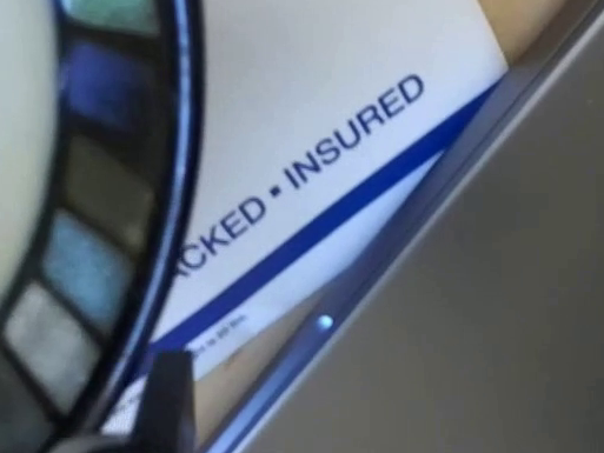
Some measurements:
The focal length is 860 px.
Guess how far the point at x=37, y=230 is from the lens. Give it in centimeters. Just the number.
15.3

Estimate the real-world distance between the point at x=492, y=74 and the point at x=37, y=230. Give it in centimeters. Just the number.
10.5

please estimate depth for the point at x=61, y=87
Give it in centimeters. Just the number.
14.7

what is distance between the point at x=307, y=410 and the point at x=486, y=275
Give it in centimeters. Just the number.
5.4

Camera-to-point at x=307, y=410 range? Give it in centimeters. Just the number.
20.7

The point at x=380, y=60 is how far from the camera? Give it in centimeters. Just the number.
18.5

